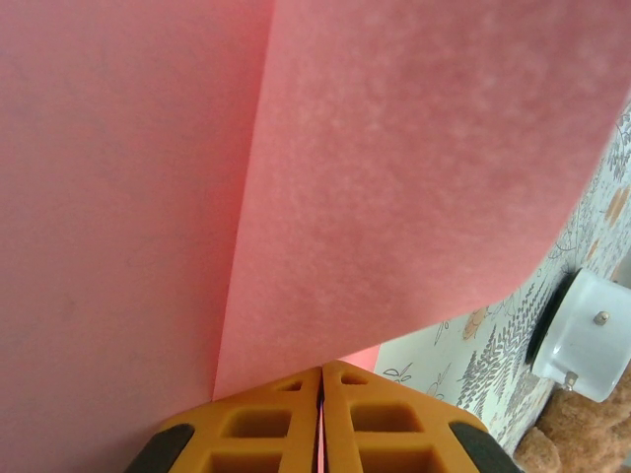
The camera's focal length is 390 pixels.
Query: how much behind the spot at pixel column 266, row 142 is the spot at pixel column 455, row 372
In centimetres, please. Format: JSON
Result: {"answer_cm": 11.9}
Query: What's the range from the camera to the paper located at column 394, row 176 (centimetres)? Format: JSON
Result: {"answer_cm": 5.1}
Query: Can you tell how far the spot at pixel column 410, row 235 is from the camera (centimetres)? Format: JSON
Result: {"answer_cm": 5.5}
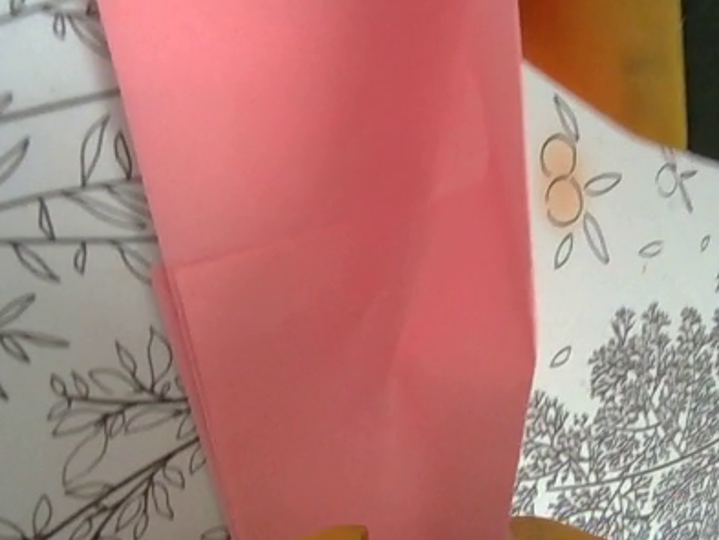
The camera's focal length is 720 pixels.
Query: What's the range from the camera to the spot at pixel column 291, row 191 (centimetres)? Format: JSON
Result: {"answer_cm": 9.8}
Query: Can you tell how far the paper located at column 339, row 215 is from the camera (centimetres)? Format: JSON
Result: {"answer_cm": 10.1}
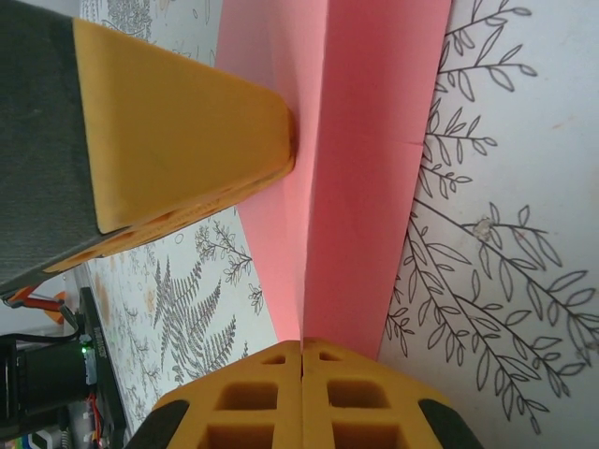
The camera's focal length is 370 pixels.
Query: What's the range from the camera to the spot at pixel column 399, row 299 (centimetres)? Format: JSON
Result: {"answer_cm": 8.6}
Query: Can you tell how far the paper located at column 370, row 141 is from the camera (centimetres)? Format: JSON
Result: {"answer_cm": 7.9}
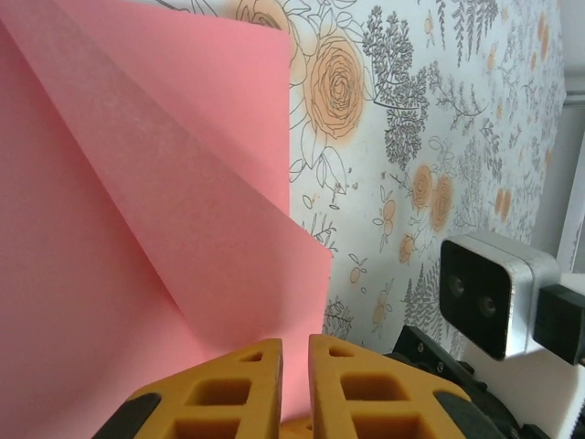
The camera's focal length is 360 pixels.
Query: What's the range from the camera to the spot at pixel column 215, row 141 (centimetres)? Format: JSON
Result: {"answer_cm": 10.3}
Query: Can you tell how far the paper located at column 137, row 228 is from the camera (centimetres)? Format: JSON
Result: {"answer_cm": 8.6}
